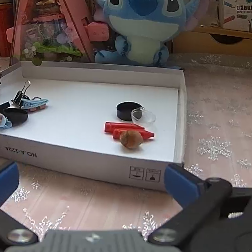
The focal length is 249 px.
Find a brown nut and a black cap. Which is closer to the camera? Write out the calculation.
Brown nut: pixel (131, 139), depth ≈ 25.5 cm
Black cap: pixel (127, 110), depth ≈ 31.5 cm
Depths: 25.5 < 31.5
Closer: brown nut
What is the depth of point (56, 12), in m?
0.449
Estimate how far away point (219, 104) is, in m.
0.341
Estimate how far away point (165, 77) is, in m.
0.386
